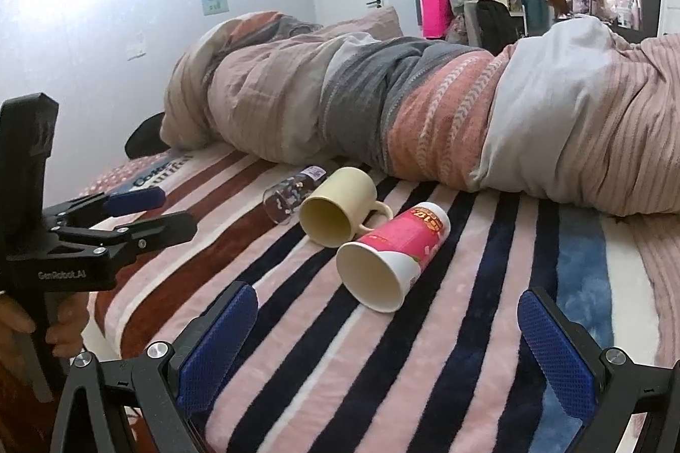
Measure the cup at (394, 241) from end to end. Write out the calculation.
Actual size ≈ 12.6 cm
Edge pixels: (356, 298), (420, 203)
Size in the image = sqrt((420 - 356)^2 + (298 - 203)^2) = 115 px
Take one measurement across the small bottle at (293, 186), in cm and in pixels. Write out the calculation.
Actual size ≈ 11.4 cm
Edge pixels: (267, 215), (314, 165)
Size in the image = sqrt((314 - 267)^2 + (215 - 165)^2) = 69 px
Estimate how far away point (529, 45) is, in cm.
36.7
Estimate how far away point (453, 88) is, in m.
0.388
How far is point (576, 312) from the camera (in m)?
0.254
